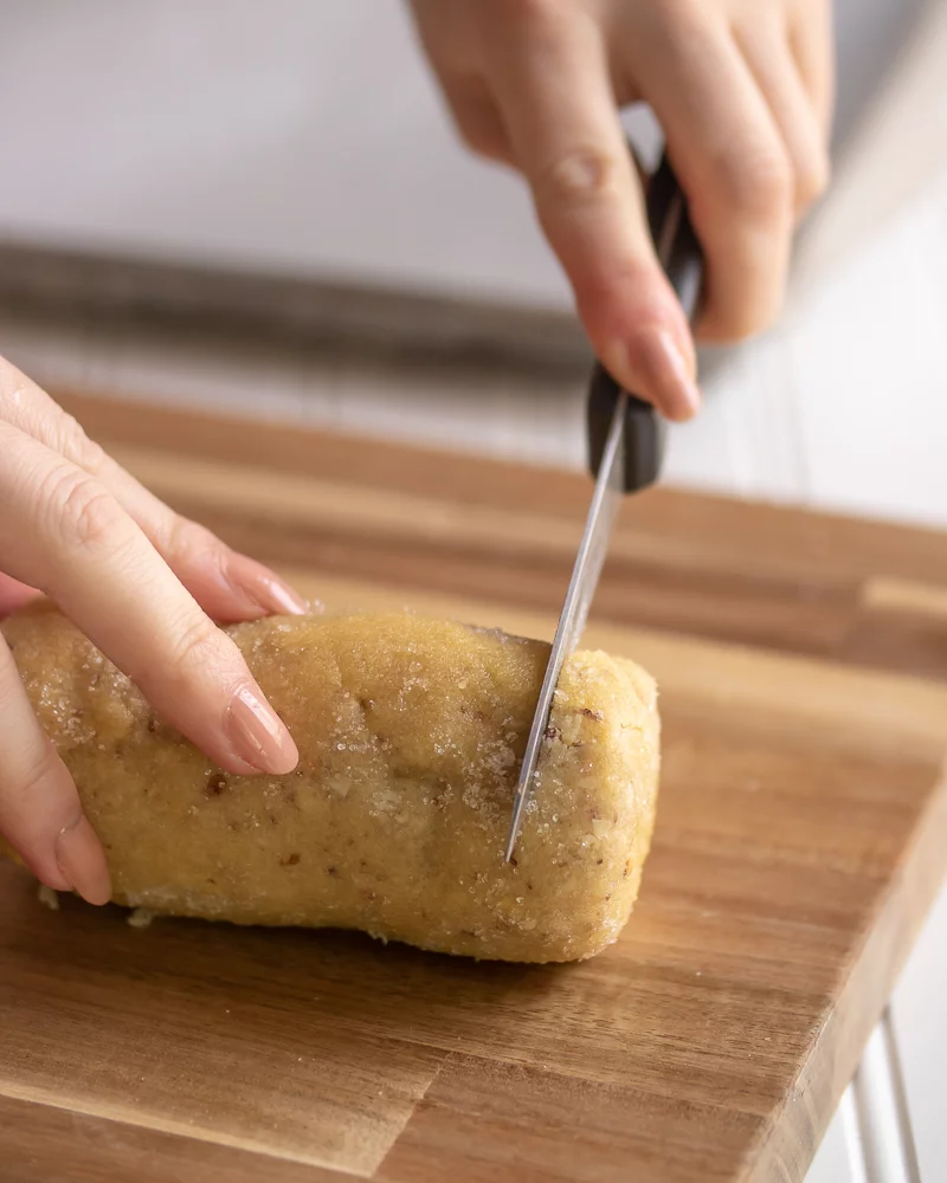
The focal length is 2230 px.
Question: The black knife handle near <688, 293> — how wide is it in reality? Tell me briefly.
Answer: 20 millimeters or so.

